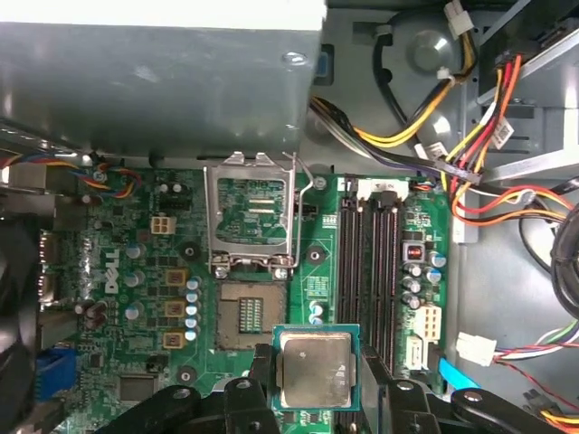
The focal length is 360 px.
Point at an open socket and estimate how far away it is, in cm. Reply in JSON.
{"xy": [249, 312], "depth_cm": 21.3}
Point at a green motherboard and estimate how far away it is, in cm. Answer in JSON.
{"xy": [317, 272], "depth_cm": 21.6}
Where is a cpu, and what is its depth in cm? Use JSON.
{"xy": [314, 367], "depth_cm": 15.4}
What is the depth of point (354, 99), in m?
0.227
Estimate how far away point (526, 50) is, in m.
0.169
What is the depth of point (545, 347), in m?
0.197
